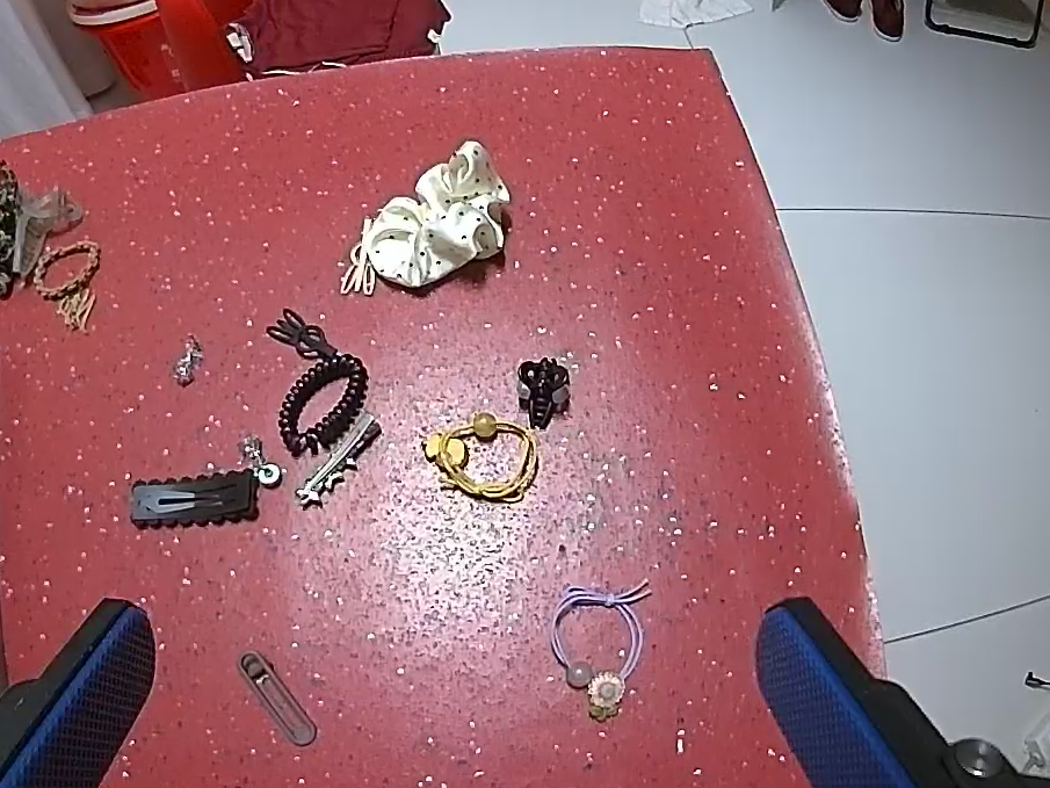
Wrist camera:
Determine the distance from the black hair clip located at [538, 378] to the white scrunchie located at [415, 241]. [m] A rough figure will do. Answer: 0.12 m.
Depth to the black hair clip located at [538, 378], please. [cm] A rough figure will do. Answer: 39 cm.
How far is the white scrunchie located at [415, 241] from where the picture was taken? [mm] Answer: 428 mm.
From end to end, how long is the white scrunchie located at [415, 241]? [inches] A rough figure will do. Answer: 5 in.
